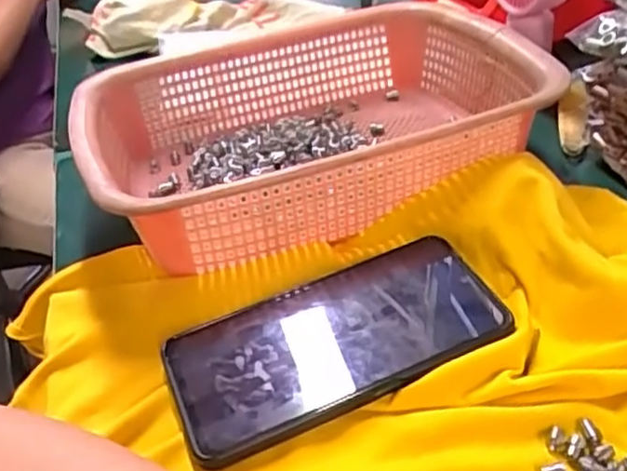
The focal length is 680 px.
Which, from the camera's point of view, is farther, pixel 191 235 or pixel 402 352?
pixel 191 235

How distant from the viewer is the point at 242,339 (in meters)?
0.337

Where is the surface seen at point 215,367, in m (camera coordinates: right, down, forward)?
(-0.047, 0.063, 0.325)

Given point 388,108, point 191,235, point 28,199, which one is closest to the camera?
point 191,235

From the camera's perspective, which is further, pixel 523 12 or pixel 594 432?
pixel 523 12

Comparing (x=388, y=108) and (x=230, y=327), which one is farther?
(x=388, y=108)

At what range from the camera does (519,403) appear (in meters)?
0.303

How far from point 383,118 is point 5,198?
67.1 cm

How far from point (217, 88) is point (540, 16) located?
0.818 ft

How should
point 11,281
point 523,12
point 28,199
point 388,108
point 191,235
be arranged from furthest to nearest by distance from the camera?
1. point 11,281
2. point 28,199
3. point 388,108
4. point 523,12
5. point 191,235

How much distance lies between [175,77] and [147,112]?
3.3 centimetres

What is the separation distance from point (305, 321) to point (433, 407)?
0.134 m

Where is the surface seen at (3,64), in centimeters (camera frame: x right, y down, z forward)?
(-49.2, -27.1, 107.0)

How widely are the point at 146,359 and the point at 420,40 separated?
327mm

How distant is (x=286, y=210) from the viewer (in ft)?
1.219

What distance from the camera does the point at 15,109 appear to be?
1.090 meters

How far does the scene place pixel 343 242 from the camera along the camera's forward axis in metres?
0.405

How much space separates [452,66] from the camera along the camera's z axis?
20.60 inches

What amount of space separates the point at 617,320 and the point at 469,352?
0.236ft

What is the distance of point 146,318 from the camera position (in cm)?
37.0

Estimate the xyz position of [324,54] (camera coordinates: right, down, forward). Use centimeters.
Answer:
(0.9, -14.4, 53.6)

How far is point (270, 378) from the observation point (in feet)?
1.046

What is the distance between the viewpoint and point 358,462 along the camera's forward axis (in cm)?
29.0
